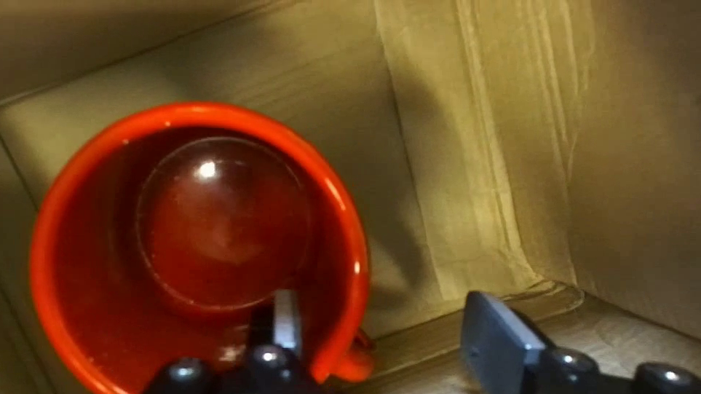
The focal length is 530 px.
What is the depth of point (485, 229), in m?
0.240
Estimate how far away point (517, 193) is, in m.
0.225
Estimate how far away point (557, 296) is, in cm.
21.7
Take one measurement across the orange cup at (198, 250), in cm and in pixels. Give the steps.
Actual span ≈ 9.6 cm
Opposite edges: (30, 271), (363, 230)
Apparent span = sqrt((363 - 30)^2 + (271 - 230)^2) = 336 px
